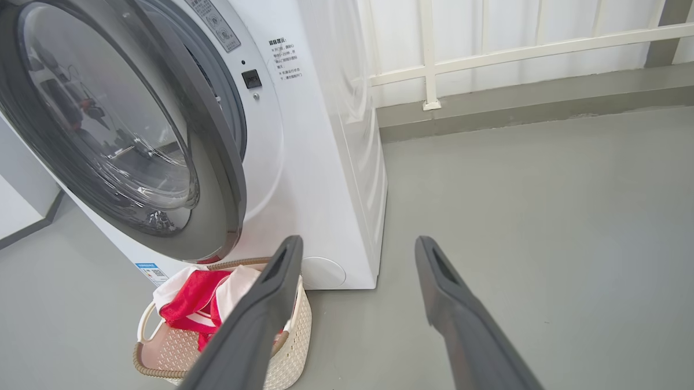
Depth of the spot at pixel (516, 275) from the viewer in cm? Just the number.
55.2
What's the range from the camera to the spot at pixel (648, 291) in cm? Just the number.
45.7
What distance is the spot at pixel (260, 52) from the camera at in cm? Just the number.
34.9
